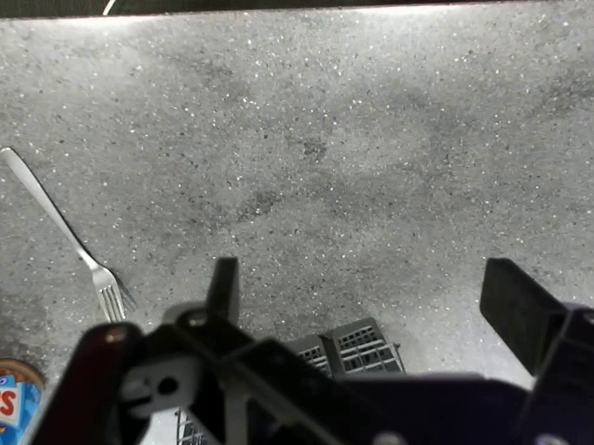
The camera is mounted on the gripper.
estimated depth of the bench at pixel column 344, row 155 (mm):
422
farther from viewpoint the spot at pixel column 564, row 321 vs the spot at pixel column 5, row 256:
spot at pixel column 5, row 256
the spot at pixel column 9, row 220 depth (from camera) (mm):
407
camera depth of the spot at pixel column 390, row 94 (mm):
406
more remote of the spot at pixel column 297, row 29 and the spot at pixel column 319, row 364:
spot at pixel column 319, row 364
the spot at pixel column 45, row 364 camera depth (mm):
468
